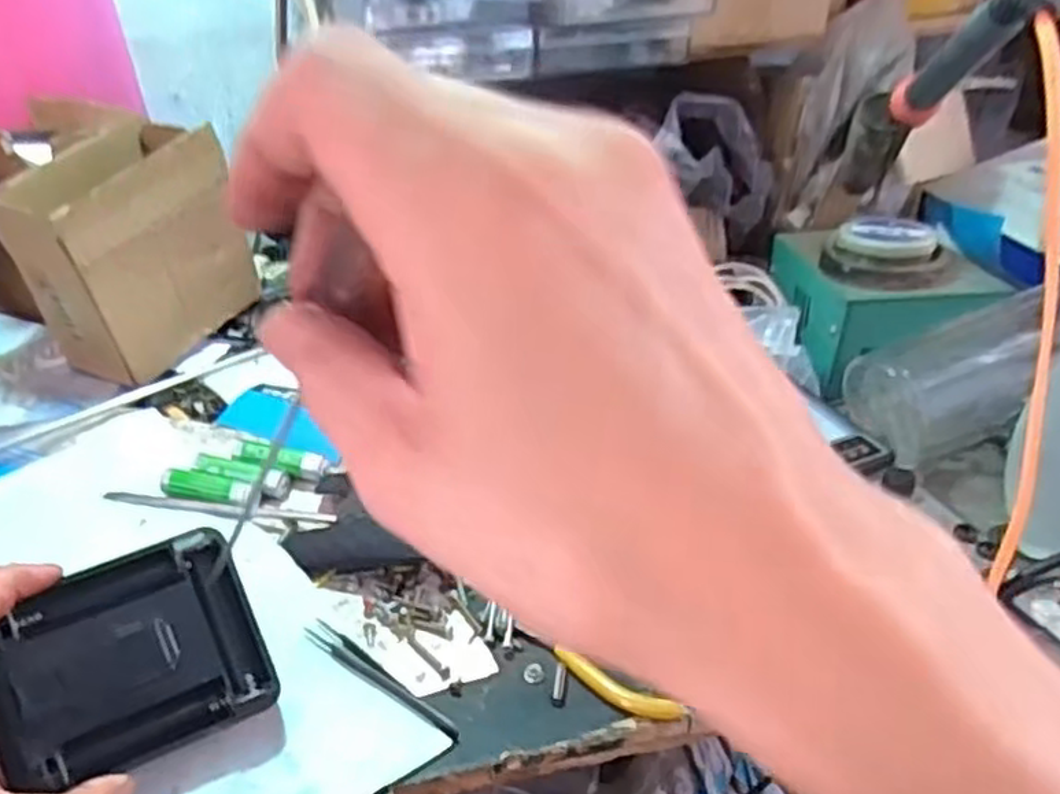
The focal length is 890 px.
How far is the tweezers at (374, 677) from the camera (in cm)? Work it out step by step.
Edges: (310, 625), (459, 738)
Real size across the view: about 9.0 cm
Size in the image = sqrt((459 - 310)^2 + (738 - 625)^2) = 187 px
Depth = focal length * real size / size in the image = 890 * 9.0 / 187 = 42.8 cm
